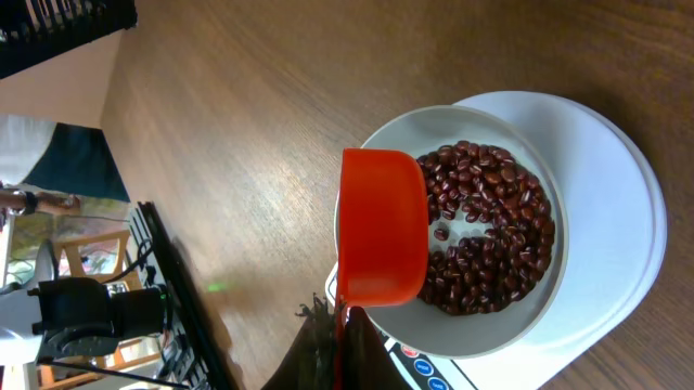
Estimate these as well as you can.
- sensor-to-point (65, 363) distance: 39.0 cm.
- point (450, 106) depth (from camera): 16.6 cm.
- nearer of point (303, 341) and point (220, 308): Point (303, 341).
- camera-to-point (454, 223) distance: 20.2 cm.
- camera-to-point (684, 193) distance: 17.2 cm.
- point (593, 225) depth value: 16.4 cm.
